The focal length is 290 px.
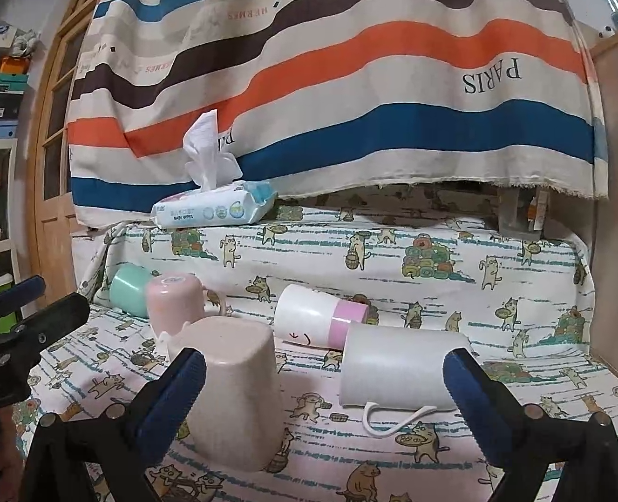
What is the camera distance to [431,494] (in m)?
0.13

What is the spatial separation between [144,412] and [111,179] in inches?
23.41

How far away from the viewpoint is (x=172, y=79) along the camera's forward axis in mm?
422

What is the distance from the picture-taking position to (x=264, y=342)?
0.17 m

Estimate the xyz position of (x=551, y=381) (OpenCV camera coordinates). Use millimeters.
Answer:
(289, 153, 223)

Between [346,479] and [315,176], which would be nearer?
[346,479]

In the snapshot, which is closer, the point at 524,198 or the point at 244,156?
the point at 524,198

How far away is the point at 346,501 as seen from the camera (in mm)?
135

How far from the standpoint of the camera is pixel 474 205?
48.1cm

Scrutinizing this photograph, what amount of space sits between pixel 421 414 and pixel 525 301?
28.0 cm

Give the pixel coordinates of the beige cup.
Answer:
[233,391]

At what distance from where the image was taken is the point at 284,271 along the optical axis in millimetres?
416

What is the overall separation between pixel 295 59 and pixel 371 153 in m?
0.22

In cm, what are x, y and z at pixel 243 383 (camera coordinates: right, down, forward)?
(-4.0, 7.7, 15.3)

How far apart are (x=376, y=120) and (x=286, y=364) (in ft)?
1.10

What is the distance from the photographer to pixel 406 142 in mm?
335

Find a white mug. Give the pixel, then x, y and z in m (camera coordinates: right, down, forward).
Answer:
[400,367], at (0.073, 0.093, 0.208)

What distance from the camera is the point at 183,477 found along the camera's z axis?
14.7cm

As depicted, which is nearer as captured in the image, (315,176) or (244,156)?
(315,176)
